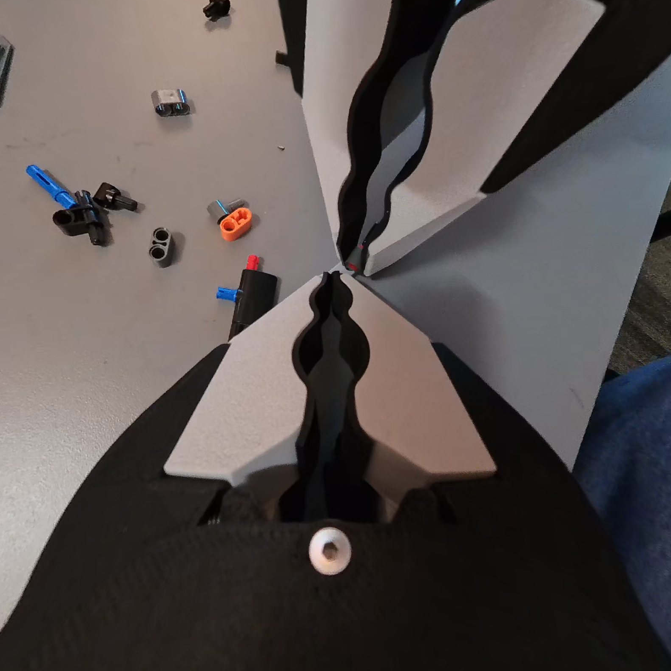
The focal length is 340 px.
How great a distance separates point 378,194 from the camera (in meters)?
0.175

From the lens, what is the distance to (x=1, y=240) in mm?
130

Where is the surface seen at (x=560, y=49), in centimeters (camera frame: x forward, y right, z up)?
(6.3, 4.4, 5.6)

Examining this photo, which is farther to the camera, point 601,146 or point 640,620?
point 601,146

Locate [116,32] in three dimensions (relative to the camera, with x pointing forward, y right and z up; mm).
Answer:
(159, -108, 151)

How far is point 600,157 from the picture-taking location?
0.224 meters

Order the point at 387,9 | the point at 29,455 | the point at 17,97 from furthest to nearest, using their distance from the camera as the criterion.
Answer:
the point at 17,97, the point at 29,455, the point at 387,9

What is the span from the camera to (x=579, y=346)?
188 millimetres

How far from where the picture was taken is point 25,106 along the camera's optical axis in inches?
5.59

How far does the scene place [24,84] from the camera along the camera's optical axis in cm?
14.4

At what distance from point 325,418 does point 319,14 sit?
0.134 m

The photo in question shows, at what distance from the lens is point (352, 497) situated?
144 millimetres

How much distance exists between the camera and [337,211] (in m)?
0.120

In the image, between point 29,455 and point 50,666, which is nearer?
point 50,666

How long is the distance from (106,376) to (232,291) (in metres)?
0.057

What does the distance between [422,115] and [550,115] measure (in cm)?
14.7

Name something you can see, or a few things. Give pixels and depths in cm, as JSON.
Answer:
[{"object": "orange connector", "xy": [235, 223], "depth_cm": 14.7}, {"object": "grey tabletop", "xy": [79, 369], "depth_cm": 12.9}, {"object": "black assembly", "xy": [254, 294], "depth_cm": 14.3}]

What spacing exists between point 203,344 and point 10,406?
0.067 metres
